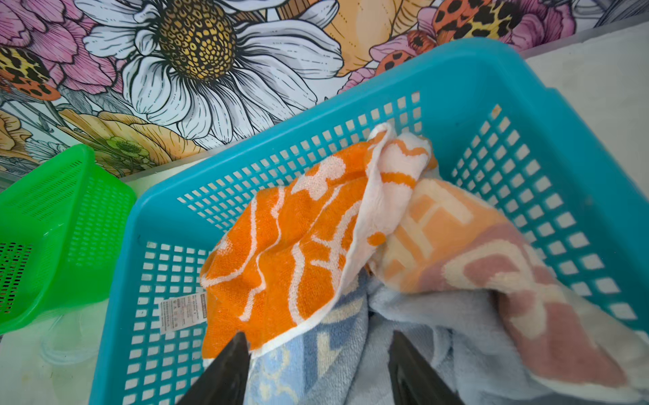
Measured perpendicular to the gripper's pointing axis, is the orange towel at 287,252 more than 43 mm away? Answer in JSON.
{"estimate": false}
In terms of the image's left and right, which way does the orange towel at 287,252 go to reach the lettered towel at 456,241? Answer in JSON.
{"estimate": "right"}
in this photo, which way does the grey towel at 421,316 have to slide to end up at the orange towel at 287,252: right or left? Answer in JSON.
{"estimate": "left"}
